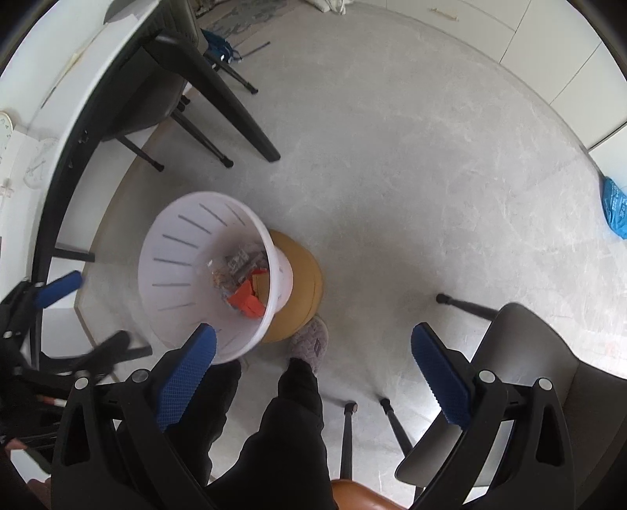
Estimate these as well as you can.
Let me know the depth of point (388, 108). 33 in
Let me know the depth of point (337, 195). 33 in
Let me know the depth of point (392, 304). 31 in
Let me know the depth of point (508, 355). 12 in
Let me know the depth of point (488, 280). 29 in
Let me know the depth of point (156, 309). 14 in
